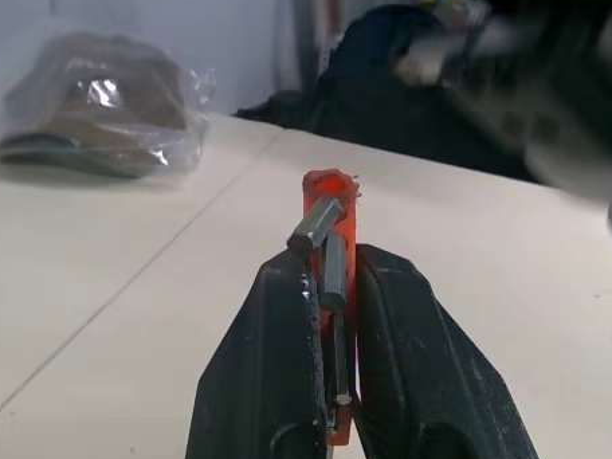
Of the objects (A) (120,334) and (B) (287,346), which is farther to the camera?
(A) (120,334)

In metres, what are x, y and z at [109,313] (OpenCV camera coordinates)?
(-0.123, 0.053, 0.324)

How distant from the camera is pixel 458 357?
6.8 centimetres

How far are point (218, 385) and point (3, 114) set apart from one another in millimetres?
620

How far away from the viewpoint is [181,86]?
57.5 centimetres

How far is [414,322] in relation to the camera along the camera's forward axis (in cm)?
7.1

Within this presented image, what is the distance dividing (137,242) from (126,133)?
0.125 meters

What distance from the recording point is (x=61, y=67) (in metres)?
0.498

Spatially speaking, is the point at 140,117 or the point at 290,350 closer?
the point at 290,350

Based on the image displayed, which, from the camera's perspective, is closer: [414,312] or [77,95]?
[414,312]

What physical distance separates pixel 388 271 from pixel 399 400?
0.023m

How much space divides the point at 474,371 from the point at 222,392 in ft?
0.103

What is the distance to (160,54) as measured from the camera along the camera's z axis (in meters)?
0.597

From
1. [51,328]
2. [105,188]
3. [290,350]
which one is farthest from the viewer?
[105,188]

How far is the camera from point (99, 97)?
0.481 metres

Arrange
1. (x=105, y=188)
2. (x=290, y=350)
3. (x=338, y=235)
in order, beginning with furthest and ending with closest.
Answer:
(x=105, y=188)
(x=338, y=235)
(x=290, y=350)

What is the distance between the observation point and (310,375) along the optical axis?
0.063m

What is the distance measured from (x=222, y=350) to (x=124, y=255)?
33.6 cm

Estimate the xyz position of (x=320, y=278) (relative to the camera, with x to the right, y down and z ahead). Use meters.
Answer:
(0.002, 0.008, 0.083)

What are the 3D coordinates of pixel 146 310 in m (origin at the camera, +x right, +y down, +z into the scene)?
(-0.101, 0.052, 0.331)

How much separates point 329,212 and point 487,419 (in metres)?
0.041

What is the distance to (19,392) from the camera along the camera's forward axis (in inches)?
10.32

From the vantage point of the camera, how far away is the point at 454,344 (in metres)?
0.069
